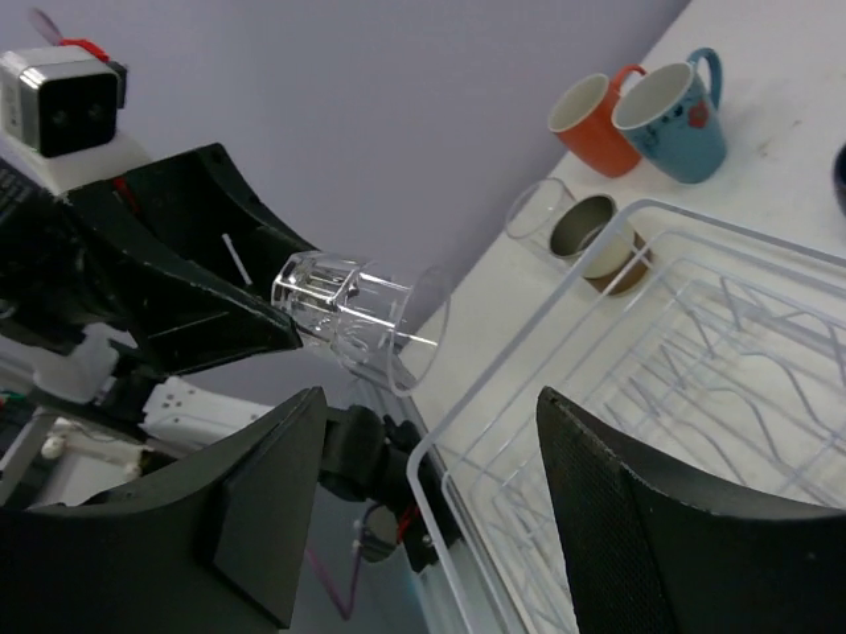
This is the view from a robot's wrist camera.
How far is the light blue mug from where the picture was taken?
[1] 324mm
[2] 468mm
2

Estimate the light blue mug's real width, not how big it looks in the image.
[1] 27mm
[2] 13mm
[3] 108mm
[4] 54mm
3

How far does the rack lie from the point of view of this shot?
[1] 638mm
[2] 416mm
2

